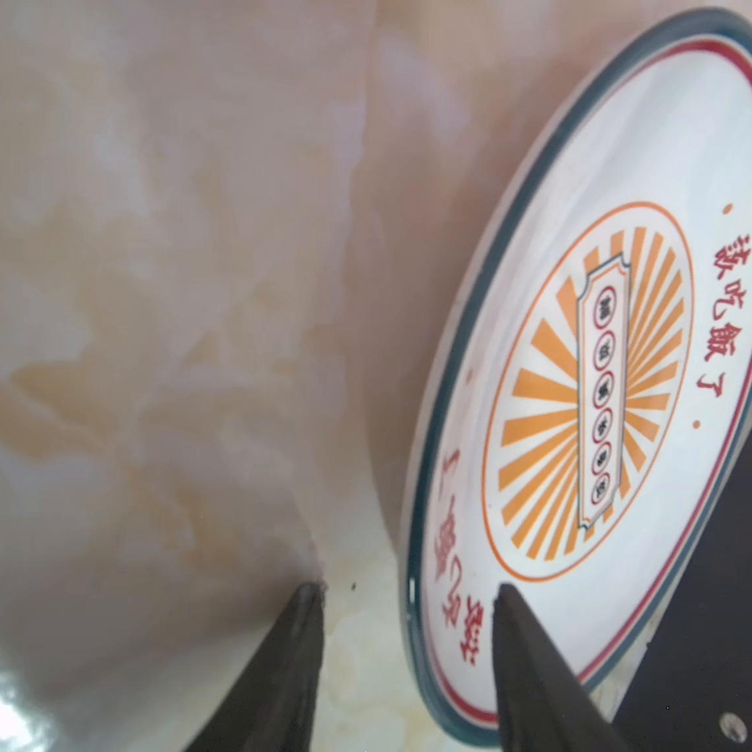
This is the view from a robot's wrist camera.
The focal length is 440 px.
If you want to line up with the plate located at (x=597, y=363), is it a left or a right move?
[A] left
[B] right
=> [B] right
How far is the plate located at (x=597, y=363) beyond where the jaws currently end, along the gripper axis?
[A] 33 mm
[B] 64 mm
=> [B] 64 mm
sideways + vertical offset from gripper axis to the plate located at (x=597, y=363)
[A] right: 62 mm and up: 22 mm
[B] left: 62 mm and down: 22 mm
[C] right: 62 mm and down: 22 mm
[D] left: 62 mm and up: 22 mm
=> [A] right: 62 mm and up: 22 mm
